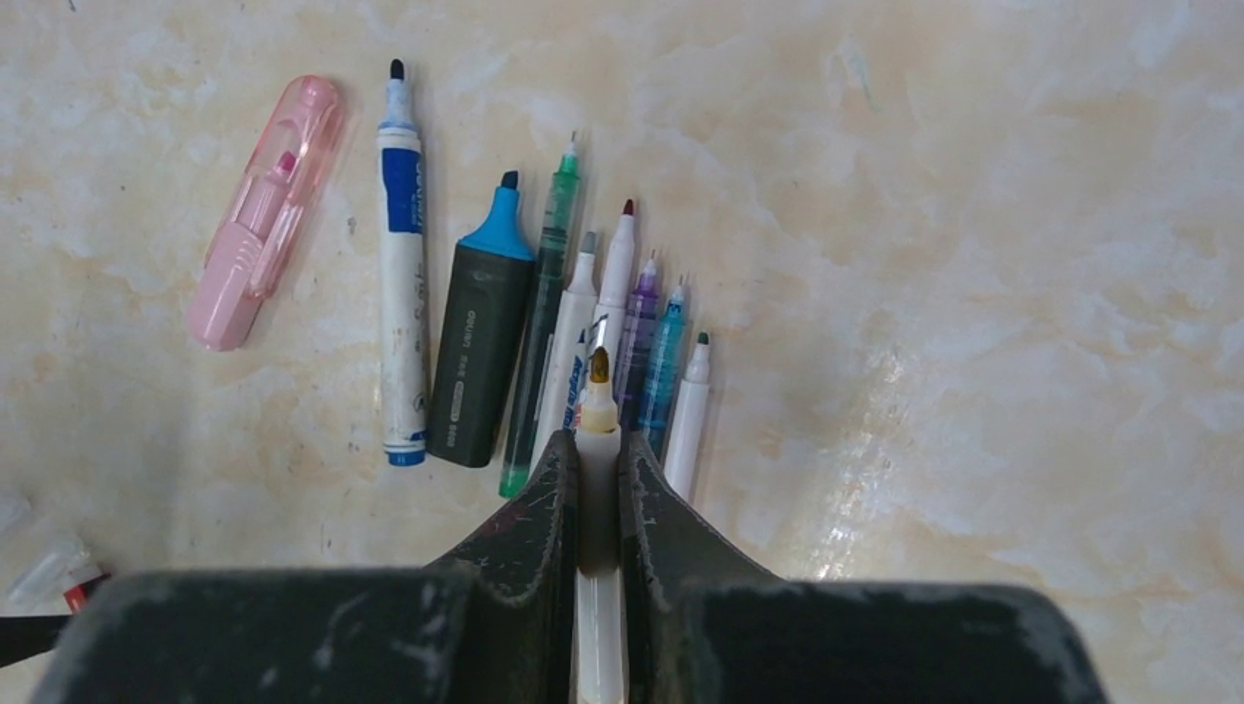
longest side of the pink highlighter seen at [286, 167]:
11 cm
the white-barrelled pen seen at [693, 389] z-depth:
20 cm
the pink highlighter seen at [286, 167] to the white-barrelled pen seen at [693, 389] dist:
17 cm
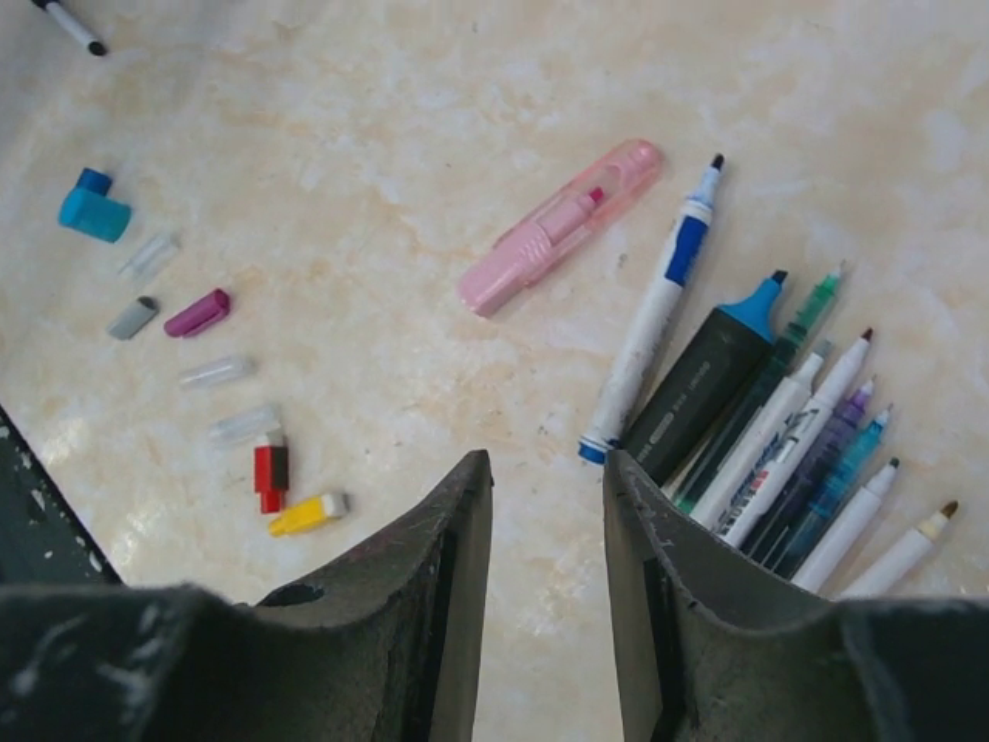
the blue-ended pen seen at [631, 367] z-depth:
27 cm
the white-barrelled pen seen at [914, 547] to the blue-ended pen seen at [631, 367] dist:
12 cm
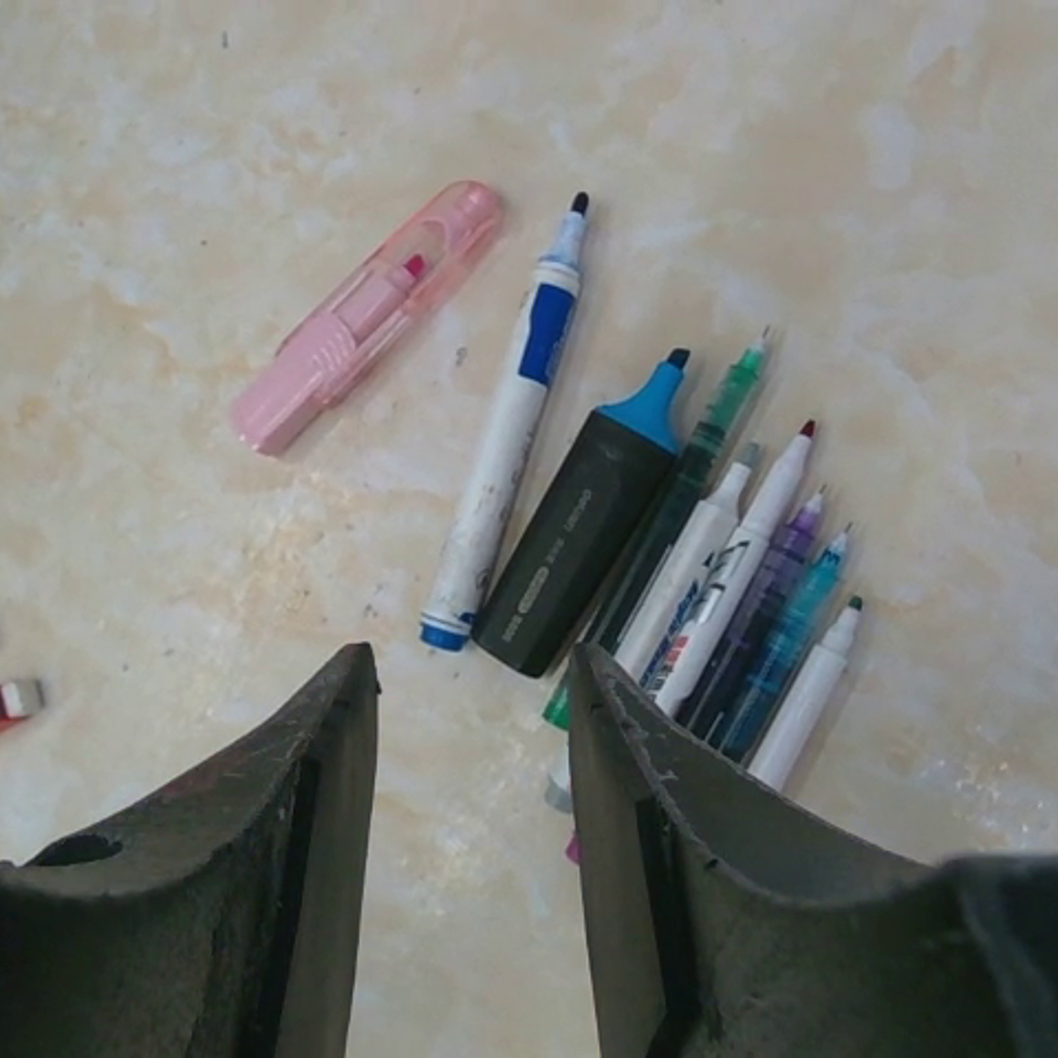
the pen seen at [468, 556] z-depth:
27 cm
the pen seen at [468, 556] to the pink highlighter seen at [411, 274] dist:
9 cm
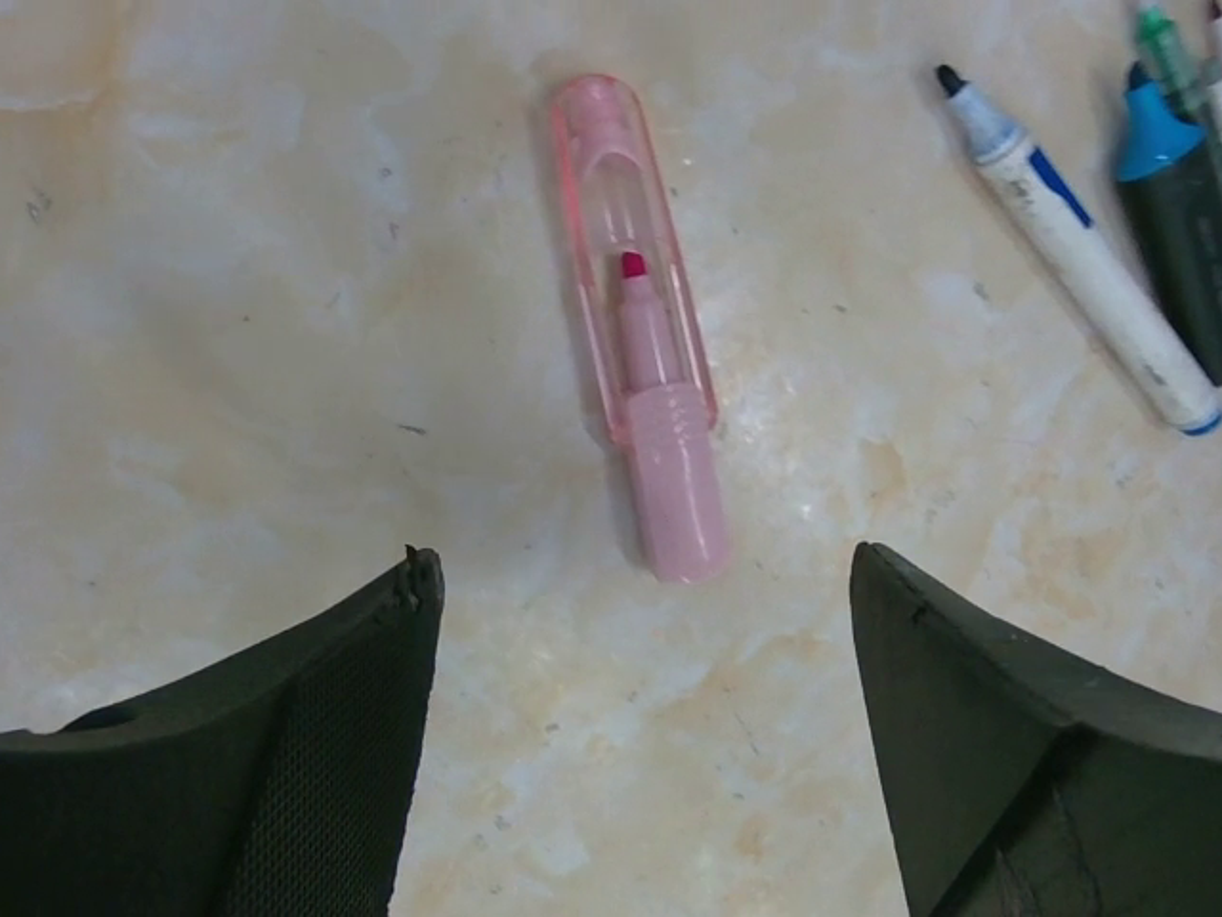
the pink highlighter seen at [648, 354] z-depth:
20 cm
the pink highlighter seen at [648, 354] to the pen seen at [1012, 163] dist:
11 cm
